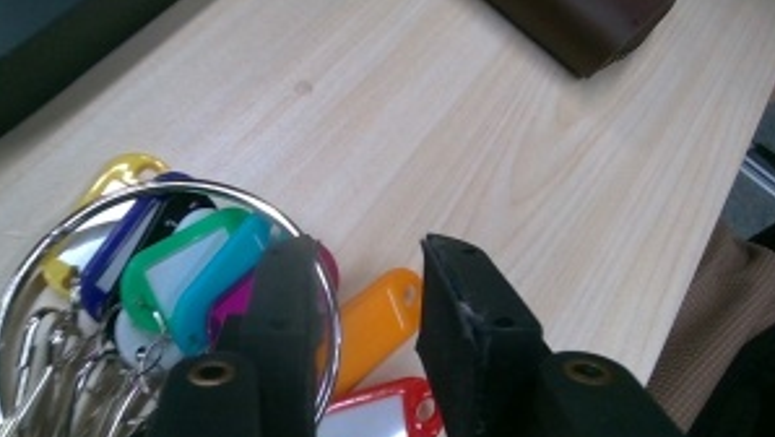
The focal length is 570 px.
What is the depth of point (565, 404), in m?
0.07
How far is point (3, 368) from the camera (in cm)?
14.1
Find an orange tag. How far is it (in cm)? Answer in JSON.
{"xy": [375, 326], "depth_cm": 15.8}
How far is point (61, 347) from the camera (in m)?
0.14
